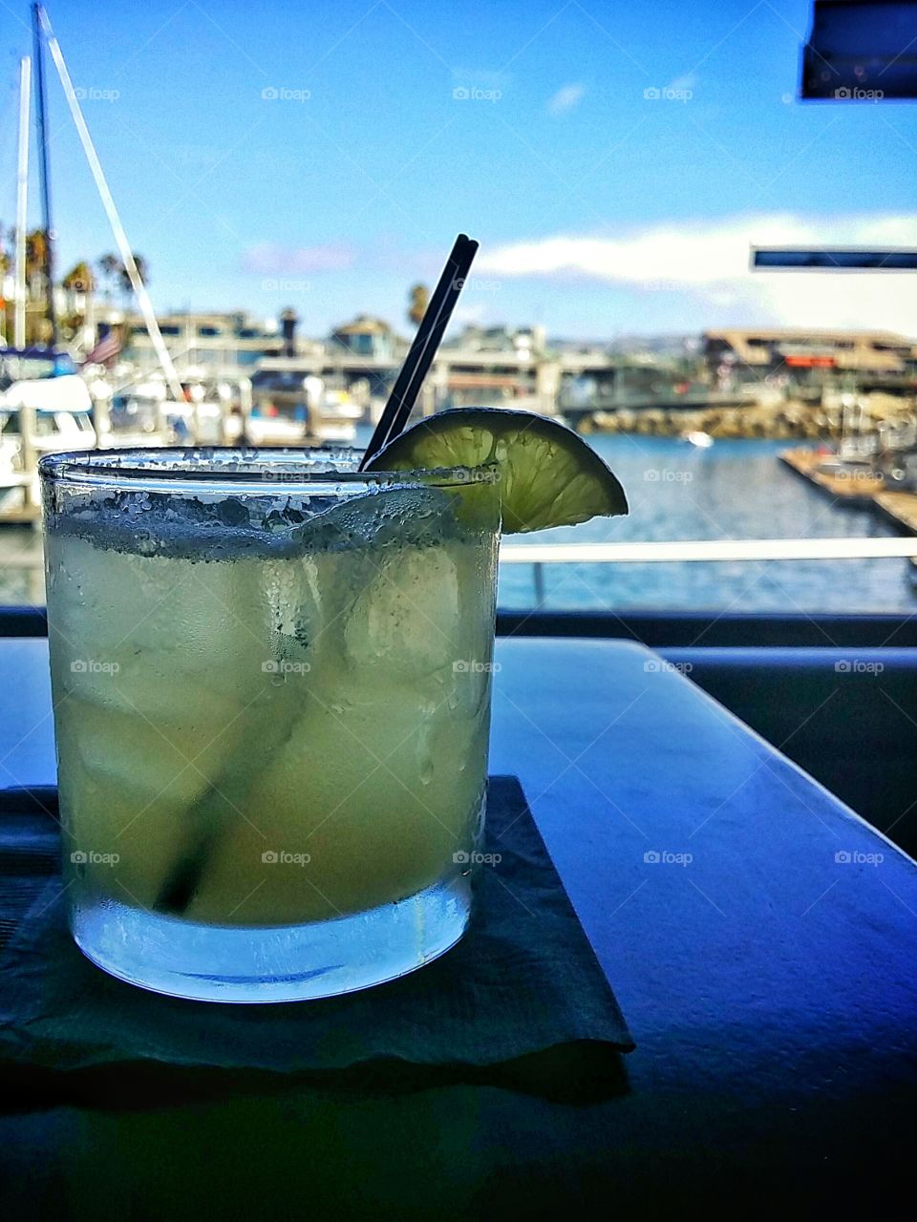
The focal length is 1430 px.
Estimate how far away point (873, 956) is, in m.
0.26
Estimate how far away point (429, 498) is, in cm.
24.6
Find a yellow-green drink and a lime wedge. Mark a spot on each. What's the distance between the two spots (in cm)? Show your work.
Yellow-green drink: pixel (266, 715), depth ≈ 24.1 cm
Lime wedge: pixel (521, 463), depth ≈ 27.7 cm
Difference in the image plane ≈ 6.4 cm
Depth difference = 27.7 - 24.1 = 3.6 cm
Total distance = sqrt(difference in the image plane^2 + depth difference^2) = sqrt(6.4^2 + 3.6^2) = 7.3 cm
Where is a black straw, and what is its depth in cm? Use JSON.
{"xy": [423, 346], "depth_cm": 27.7}
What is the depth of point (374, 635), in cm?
24.8
